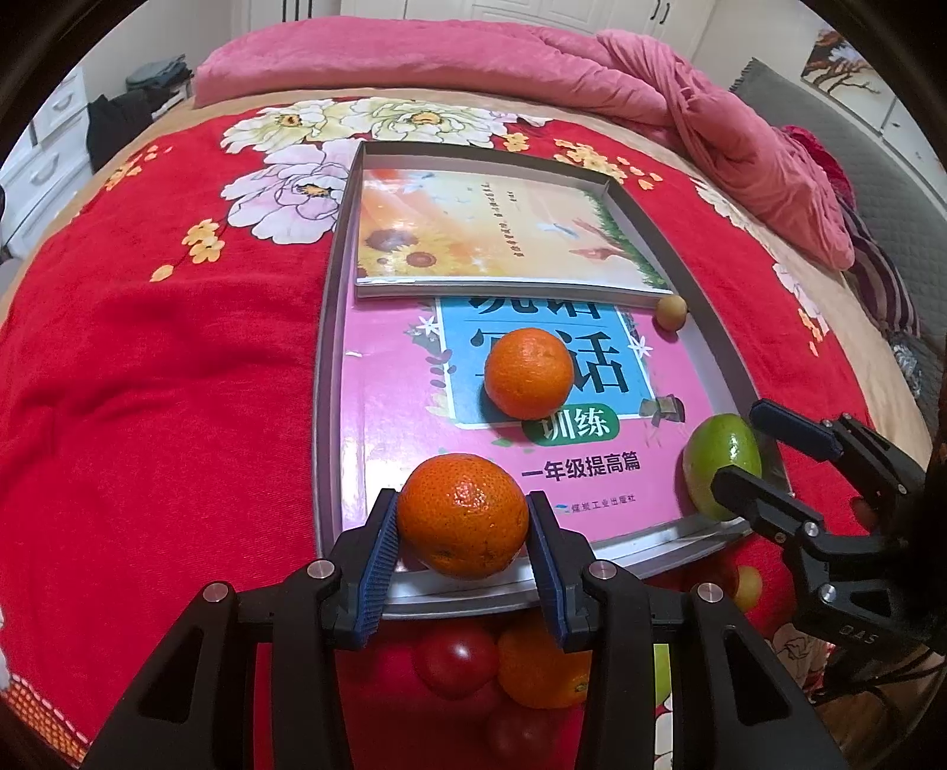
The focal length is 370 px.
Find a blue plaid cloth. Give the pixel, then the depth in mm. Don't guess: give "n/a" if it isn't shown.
n/a
What depth would a depth sensor at the camera report for the small brown fruit located at x=673, y=311? (Unit: mm) A rough figure will do. Don't guess: give "n/a" if it isn't shown.
201
depth from camera for the pink book located at x=403, y=427
(Unit: mm) A rough figure will do. Don't guess: give "n/a" if it isn't shown.
150
Give a pixel on an orange, and its distance along the optical axis in mm. Don't guess: give "n/a" if it isn't shown.
x=463, y=516, 98 mm
